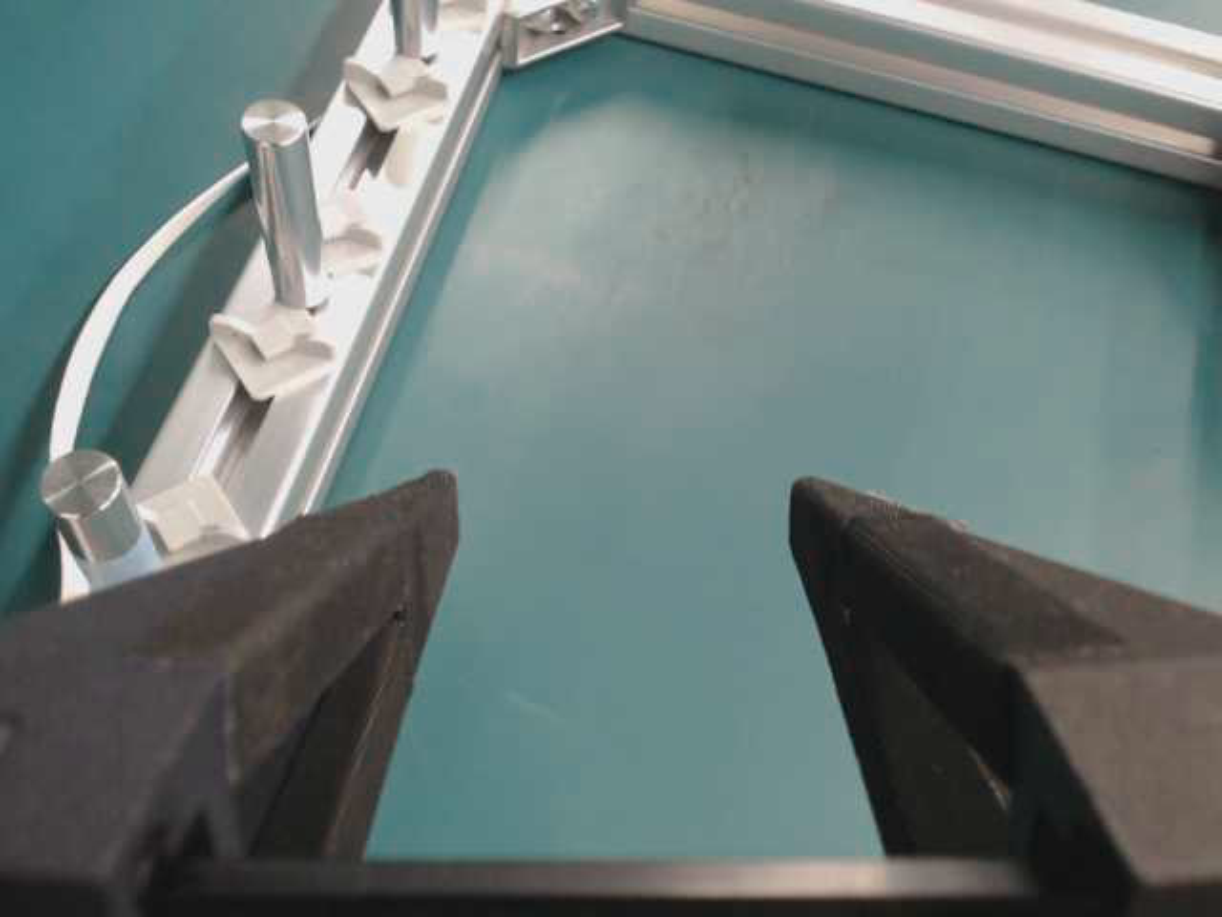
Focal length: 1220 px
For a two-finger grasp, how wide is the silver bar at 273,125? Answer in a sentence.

The width across the silver bar at 273,125 works out to 1.1 cm.

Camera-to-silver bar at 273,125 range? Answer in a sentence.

Looking through the camera, the silver bar at 273,125 is about 22.5 cm away.

